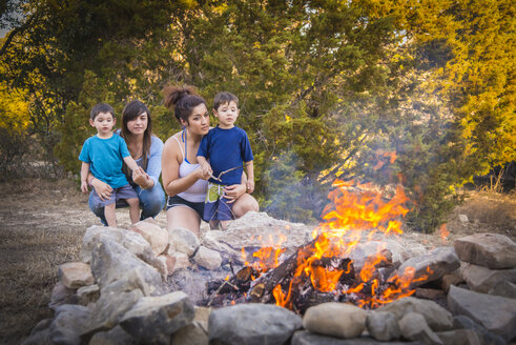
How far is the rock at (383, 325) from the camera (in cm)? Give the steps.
Opposite edges: (366, 325), (398, 325)
Actual size ≈ 16.3 cm
Apparent size = 398 - 366 = 32 px
Focal length ≈ 350 px
Distance = focal length · actual size / apparent size = 350 · 16.3 / 32 = 178.3 cm
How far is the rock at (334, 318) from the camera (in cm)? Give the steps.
Opposite edges: (303, 316), (365, 323)
Actual size ≈ 31.5 cm
Apparent size = √((365 - 303)² + (323 - 316)²) = 62 px
Distance = focal length · actual size / apparent size = 350 · 31.5 / 62 = 177.8 cm
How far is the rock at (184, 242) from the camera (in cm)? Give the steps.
Opposite edges: (169, 243), (200, 243)
Actual size ≈ 27.0 cm
Apparent size = 200 - 169 = 31 px
Distance = focal length · actual size / apparent size = 350 · 27.0 / 31 = 304.8 cm
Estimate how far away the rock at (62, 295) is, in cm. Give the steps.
Opposite edges: (49, 300), (77, 300)
Actual size ≈ 18.8 cm
Apparent size = 77 - 49 = 28 px
Distance = focal length · actual size / apparent size = 350 · 18.8 / 28 = 235.0 cm
